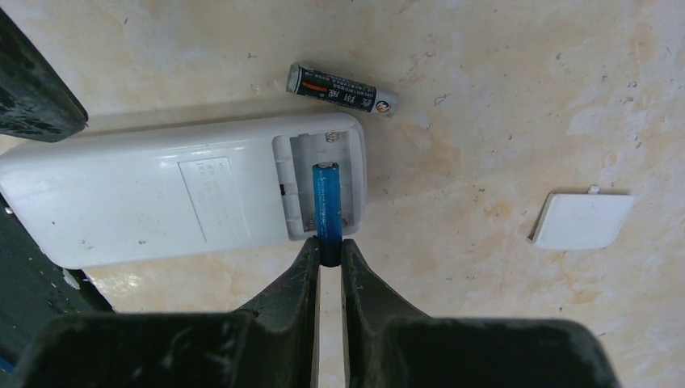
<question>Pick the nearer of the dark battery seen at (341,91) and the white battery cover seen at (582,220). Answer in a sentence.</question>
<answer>In the comparison between the dark battery seen at (341,91) and the white battery cover seen at (582,220), the closer to the camera is the dark battery.</answer>
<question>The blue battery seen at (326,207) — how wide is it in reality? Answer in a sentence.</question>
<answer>To grasp the blue battery seen at (326,207), the gripper must open about 0.010 m.</answer>
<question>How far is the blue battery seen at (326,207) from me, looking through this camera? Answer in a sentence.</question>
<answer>In this image, the depth of the blue battery seen at (326,207) is roughly 0.132 m.</answer>
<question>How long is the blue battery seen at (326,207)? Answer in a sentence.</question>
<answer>The real-world length of the blue battery seen at (326,207) comes to approximately 0.043 m.</answer>
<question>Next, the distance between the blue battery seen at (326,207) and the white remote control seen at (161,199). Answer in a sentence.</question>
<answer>A string stretched from the blue battery seen at (326,207) to the white remote control seen at (161,199) would measure 0.063 m.</answer>
